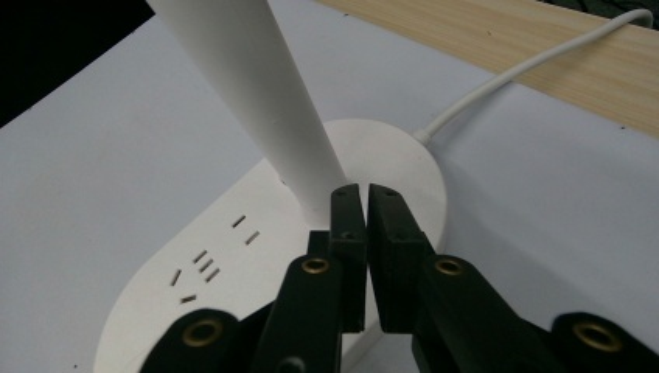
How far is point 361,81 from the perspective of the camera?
231 millimetres

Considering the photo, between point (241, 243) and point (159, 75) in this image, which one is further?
point (159, 75)

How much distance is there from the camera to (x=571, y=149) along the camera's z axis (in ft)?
0.55

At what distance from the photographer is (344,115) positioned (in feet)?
0.72

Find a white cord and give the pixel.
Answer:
(504, 76)

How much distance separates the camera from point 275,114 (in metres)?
0.09

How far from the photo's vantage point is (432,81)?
0.703 feet

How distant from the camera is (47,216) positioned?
252 mm

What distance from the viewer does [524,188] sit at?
0.17m

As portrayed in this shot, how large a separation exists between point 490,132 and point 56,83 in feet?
1.49

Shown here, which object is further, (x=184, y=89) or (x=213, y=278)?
(x=184, y=89)

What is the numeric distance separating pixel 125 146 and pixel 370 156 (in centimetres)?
21.1

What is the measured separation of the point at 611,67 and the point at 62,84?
1.555ft

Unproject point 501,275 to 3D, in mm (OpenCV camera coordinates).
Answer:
(76, 40, 149)

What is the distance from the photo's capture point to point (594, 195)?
0.507 ft

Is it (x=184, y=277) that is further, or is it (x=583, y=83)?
(x=583, y=83)

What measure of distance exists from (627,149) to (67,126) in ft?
1.34

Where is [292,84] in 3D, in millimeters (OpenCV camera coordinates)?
(-9, -26, 88)

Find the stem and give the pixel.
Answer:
(257, 86)
